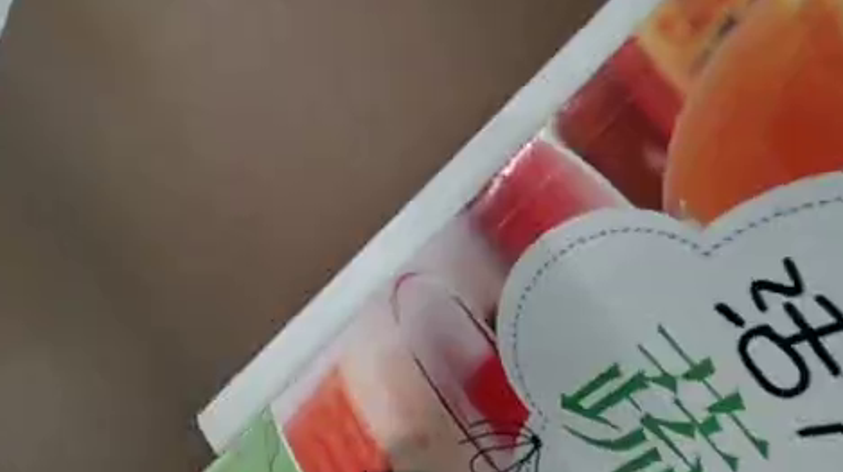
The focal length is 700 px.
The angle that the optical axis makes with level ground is 55°.
